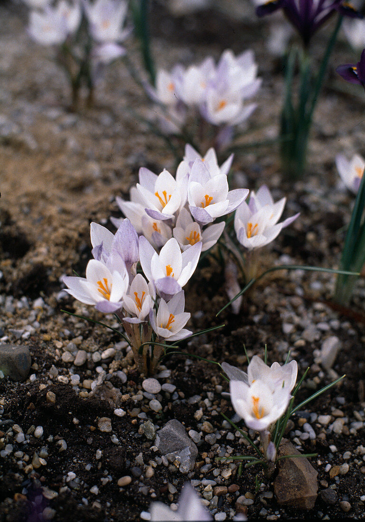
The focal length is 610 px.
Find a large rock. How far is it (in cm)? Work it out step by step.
Location: (295, 479)
Edges: (285, 439), (302, 509)
Size in pixels = sqrt((302 - 285)^2 + (509 - 439)^2) = 72 px
Real size ≈ 4.8 cm
Distance from the camera = focal length * real size / size in pixels = 610 * 4.8 / 72 = 40.7 cm
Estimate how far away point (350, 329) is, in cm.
51.9
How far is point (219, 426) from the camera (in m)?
0.442
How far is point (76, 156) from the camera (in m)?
0.637
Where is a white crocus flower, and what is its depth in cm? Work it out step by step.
Location: (211, 194)
Edges: (189, 175), (231, 211)
Size in pixels = sqrt((231 - 189)^2 + (211 - 175)^2) = 55 px
Real size ≈ 3.8 cm
Distance from the camera = focal length * real size / size in pixels = 610 * 3.8 / 55 = 42.1 cm
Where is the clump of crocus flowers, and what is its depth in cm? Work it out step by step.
Location: (208, 95)
Edges: (165, 111), (260, 79)
Size in pixels = sqrt((260 - 165)^2 + (111 - 79)^2) = 100 px
Real size ≈ 9.4 cm
Distance from the camera = focal length * real size / size in pixels = 610 * 9.4 / 100 = 57.3 cm
